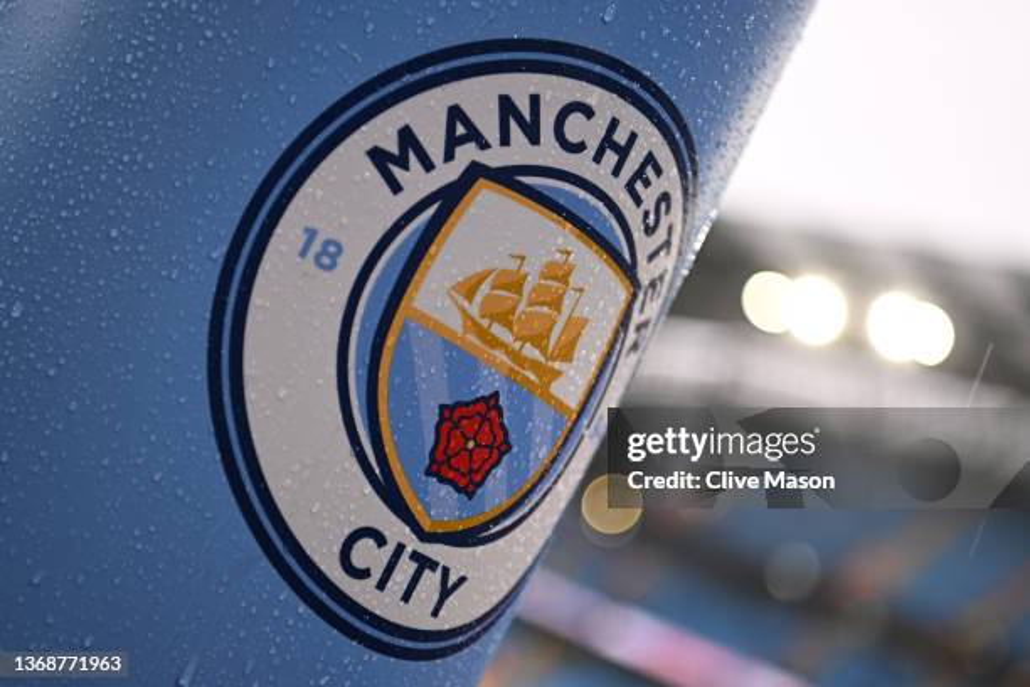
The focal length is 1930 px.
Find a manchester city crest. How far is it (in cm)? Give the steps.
Location: (443, 329)
Endpoints: (322, 617), (564, 46)
Apparent size = √((564 − 322)² + (617 − 46)²) = 620 px
Physical size ≈ 24.3 cm
Depth = focal length × physical size / apparent size = 1930 × 24.3 / 620 = 75.6 cm
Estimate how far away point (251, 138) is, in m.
0.727
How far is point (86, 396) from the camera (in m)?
0.722
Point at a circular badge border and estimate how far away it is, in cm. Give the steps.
Location: (248, 271)
Endpoints: (273, 564), (485, 44)
Apparent size = √((485 − 273)² + (564 − 44)²) = 562 px
Physical size ≈ 21.3 cm
Depth = focal length × physical size / apparent size = 1930 × 21.3 / 562 = 73.1 cm
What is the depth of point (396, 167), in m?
0.741
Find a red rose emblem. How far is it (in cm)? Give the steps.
Location: (468, 443)
Endpoints: (451, 485), (495, 391)
Apparent size = √((495 − 451)² + (485 − 391)²) = 104 px
Physical size ≈ 4.1 cm
Depth = focal length × physical size / apparent size = 1930 × 4.1 / 104 = 76.1 cm
